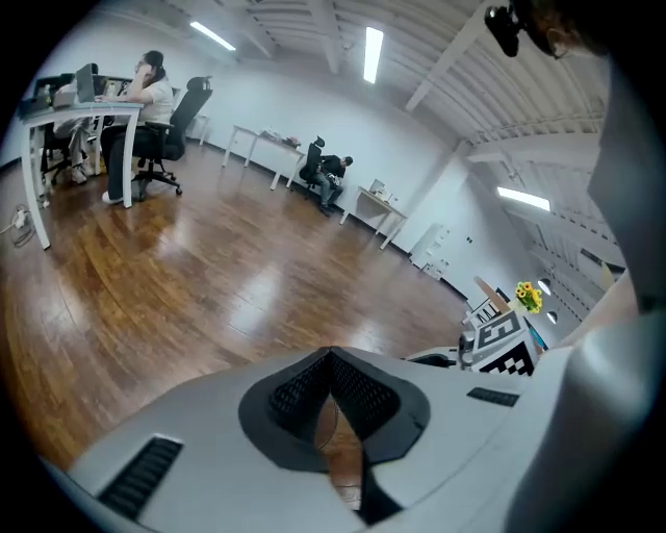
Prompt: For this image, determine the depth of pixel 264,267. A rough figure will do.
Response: It's about 1.0 meters away.

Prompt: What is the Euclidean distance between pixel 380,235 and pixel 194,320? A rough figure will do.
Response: Around 3.7 meters, point to point.

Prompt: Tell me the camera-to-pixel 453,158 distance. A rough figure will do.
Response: 2.3 meters.

